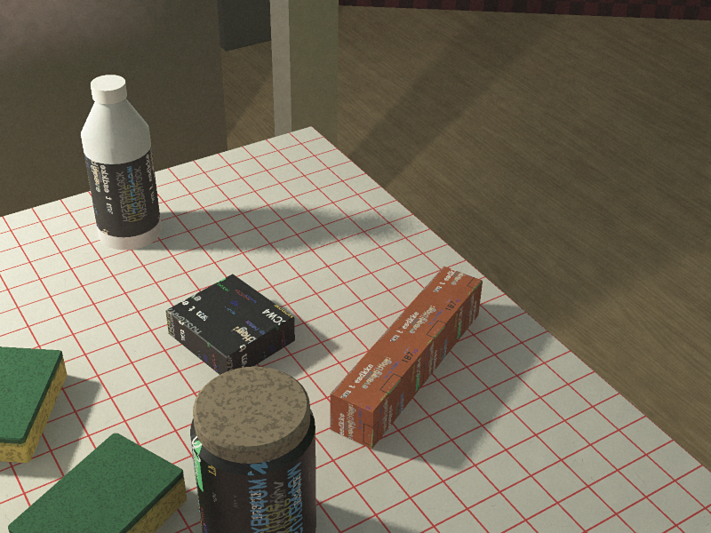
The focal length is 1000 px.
> the depth at the jar at <254, 453>? Report lengths in cm. A rough figure will do.
60 cm
> The box at <404, 357> is how far from the bottle at <120, 168>? Report lengths in cm. A rough figure will do.
32 cm
> Camera-to-bottle at <120, 168> range? Report lengths in cm. A rough figure will do.
90 cm
> Estimate the camera's range to the box at <404, 357>. Report lengths in cm. A rough figure will do.
78 cm
> Check whether the distance from the camera to the surface at <648, 131> exceeds 500 cm.
no
> Between the surface at <229, 401> and the surface at <527, 55>, what's closest to the camera?
the surface at <229, 401>
> The surface at <138, 328> is how far from the camera? Report lengths in cm. A rough figure will do.
86 cm
> The surface at <625, 177> or the surface at <169, 481>, farther from camera?
the surface at <625, 177>
